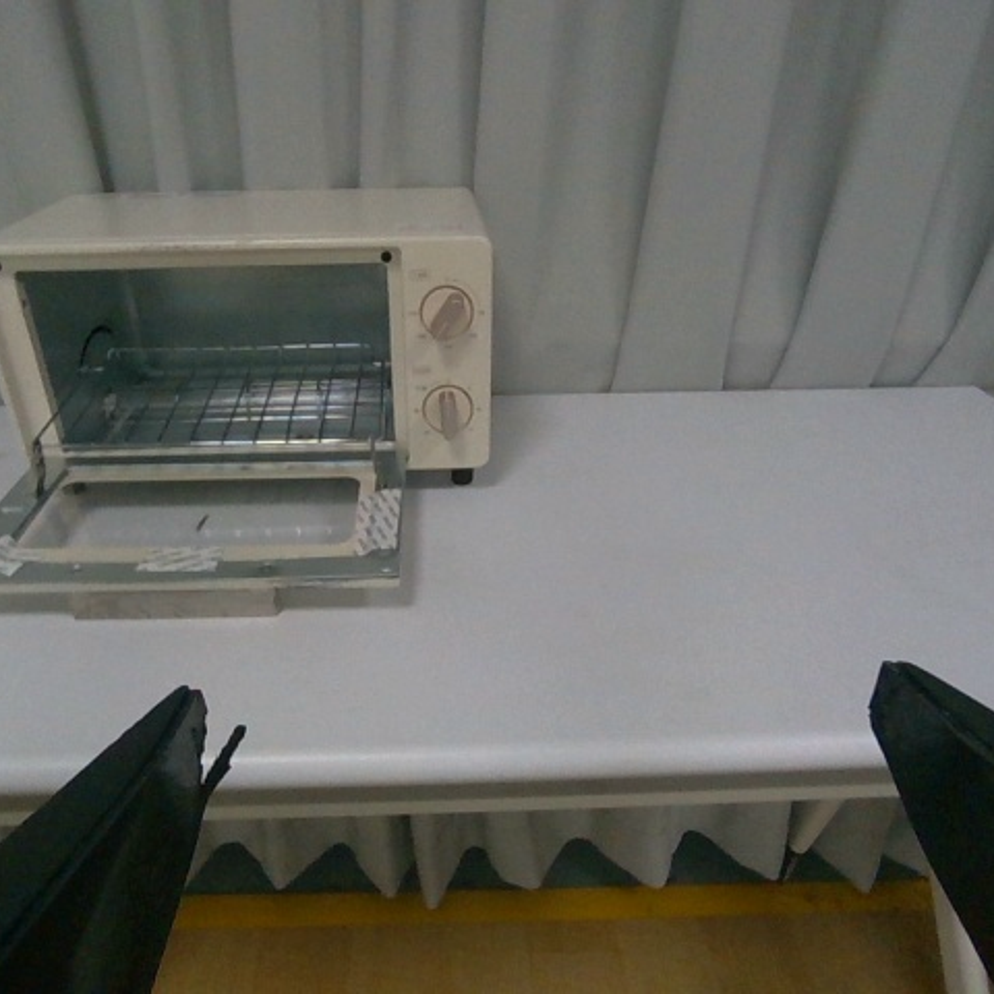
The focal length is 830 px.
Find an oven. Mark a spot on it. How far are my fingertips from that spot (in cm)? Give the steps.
Where the fingertips would meet: at (504, 692), depth ≈ 10.0 cm
Oven: at (235, 371), depth ≈ 76.4 cm
Ahead = object depth - fingertip depth = 76.4 - 10.0 = 66.4 cm
Right of the fingertips ≈ -19.8 cm
Down from the fingertips ≈ -14.8 cm
Distance = √(ahead² + right² + down²) = √(66.4² + (-19.8)² + (-14.8)²) = 70.9 cm
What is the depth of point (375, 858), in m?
0.97
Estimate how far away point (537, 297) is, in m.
0.76
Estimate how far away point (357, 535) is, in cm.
54.8
